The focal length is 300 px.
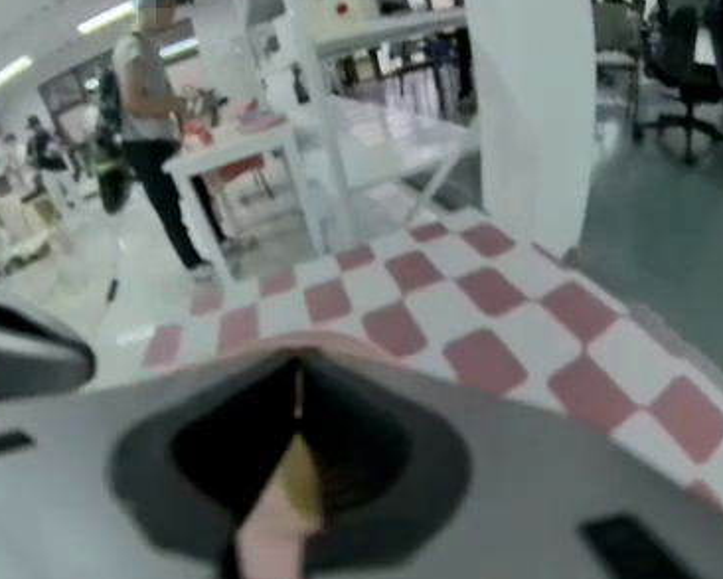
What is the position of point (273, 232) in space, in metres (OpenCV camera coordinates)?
(-0.596, -0.378, 1.939)

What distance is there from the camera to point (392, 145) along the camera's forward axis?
1.00 meters

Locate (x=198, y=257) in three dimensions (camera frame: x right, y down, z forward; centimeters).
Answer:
(-87.5, -13.9, 145.2)

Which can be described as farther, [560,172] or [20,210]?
[20,210]

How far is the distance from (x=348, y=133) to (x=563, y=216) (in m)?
0.92

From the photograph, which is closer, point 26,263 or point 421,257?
point 421,257

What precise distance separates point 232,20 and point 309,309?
16.958 ft

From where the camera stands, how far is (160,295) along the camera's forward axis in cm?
160.0

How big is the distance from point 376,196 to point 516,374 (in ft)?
5.36

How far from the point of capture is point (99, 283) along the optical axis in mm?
1769

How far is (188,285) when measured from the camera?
1635 millimetres

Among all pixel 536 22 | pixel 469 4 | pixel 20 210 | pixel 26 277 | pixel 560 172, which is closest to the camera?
pixel 536 22

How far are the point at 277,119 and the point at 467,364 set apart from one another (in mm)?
1150

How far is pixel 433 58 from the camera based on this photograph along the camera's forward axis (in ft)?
8.91

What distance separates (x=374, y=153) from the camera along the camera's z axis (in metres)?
0.98

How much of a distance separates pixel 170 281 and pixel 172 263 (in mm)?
220

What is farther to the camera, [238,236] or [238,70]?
[238,70]

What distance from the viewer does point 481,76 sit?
0.64 m

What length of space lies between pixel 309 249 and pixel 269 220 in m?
0.57

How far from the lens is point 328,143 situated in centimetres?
66.1

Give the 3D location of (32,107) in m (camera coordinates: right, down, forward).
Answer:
(-4.695, -2.302, 2.077)

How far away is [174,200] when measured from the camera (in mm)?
1185

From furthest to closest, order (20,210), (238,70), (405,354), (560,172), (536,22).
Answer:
(238,70)
(20,210)
(560,172)
(536,22)
(405,354)
